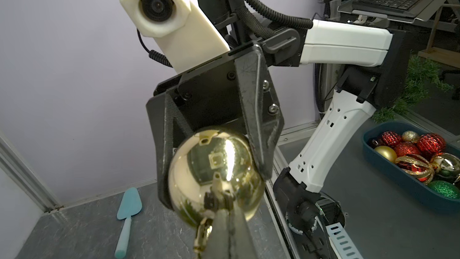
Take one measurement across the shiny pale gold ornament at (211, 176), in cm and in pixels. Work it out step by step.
True size ≈ 4.6 cm
Edges: (168, 182), (256, 170)
Size in the image = √((256 - 168)² + (182 - 170)²) = 89 px
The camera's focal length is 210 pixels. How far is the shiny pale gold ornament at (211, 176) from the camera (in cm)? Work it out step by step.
Depth = focal length × true size / size in the image = 210 × 4.6 / 89 = 10.9 cm
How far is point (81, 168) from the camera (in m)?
0.687
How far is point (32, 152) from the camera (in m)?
0.636
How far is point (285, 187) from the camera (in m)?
0.436
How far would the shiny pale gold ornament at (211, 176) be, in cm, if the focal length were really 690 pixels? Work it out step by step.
Depth = focal length × true size / size in the image = 690 × 4.6 / 89 = 35.7 cm
